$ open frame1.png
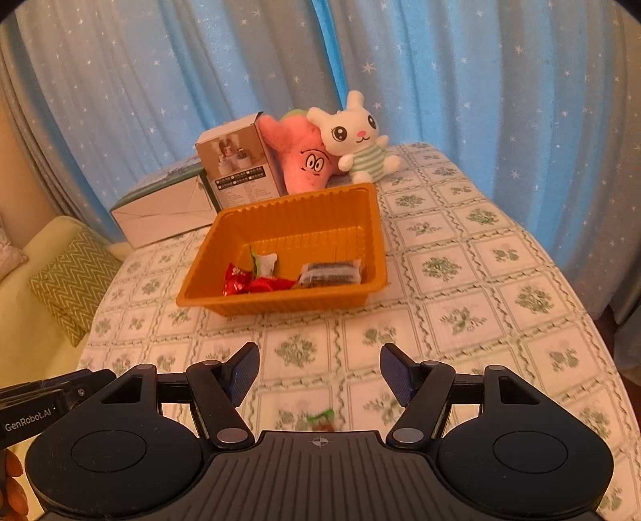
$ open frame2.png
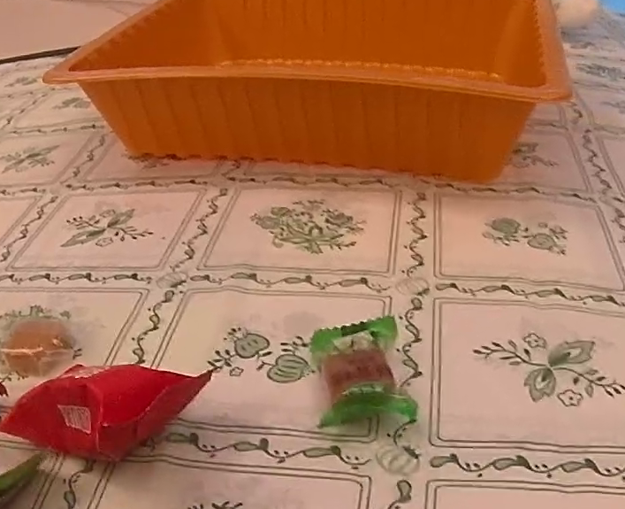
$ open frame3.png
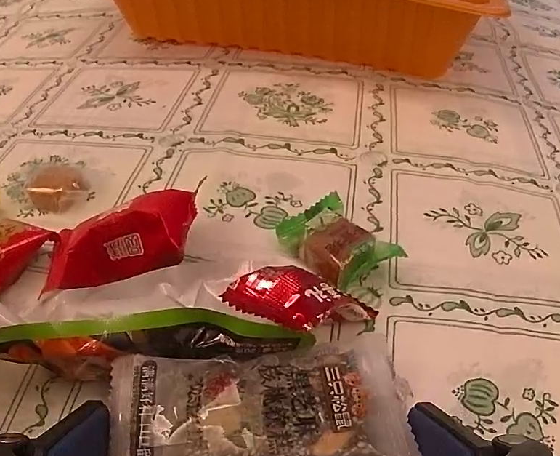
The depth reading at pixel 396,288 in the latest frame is 20.2 cm.
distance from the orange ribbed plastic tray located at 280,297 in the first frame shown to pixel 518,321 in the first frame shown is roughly 28.1 cm
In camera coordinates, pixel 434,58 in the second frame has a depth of 46.8 cm.
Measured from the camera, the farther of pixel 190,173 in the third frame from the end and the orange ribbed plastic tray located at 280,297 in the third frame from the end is pixel 190,173 in the third frame from the end.
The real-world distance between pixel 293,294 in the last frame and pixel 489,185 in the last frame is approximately 13.6 cm.
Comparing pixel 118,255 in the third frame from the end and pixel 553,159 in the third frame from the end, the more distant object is pixel 118,255 in the third frame from the end.
